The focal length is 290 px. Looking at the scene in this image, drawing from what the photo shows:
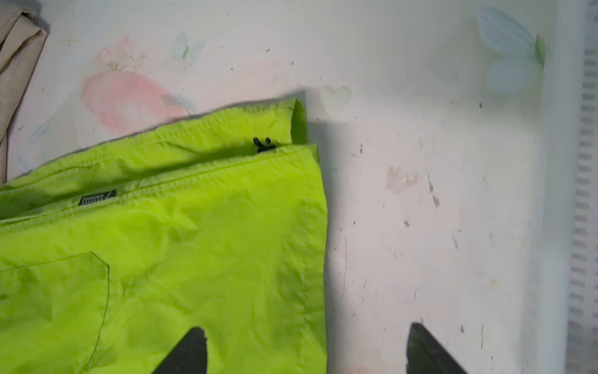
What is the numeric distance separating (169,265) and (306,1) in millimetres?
307

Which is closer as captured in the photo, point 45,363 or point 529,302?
point 529,302

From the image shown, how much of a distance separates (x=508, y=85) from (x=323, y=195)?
7.58 inches

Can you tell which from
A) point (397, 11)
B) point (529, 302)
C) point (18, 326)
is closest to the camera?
point (529, 302)

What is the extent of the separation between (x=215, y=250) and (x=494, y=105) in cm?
29.2

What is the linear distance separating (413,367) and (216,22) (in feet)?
1.230

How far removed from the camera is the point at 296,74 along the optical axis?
1.031 feet

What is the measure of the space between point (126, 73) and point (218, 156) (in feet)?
0.573

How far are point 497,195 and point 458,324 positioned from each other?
0.108 m

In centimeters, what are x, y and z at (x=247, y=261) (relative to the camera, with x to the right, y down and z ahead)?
(-4.9, 6.6, 28.5)

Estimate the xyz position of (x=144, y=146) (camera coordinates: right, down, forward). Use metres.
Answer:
(-0.179, -0.044, 0.339)

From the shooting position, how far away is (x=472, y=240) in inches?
10.04

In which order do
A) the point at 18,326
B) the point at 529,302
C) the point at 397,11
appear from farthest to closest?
1. the point at 18,326
2. the point at 397,11
3. the point at 529,302

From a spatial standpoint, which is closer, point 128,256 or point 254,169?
point 254,169

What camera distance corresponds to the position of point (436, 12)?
0.932 feet

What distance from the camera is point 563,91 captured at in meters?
0.158

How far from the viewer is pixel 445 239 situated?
26.0 cm

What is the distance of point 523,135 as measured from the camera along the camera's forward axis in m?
0.254

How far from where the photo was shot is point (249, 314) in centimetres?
27.3

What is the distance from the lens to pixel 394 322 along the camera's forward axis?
26.4 centimetres

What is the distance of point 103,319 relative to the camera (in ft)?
1.029

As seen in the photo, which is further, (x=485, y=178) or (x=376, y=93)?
(x=376, y=93)

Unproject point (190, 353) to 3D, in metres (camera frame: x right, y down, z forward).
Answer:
(-0.030, 0.043, 0.083)
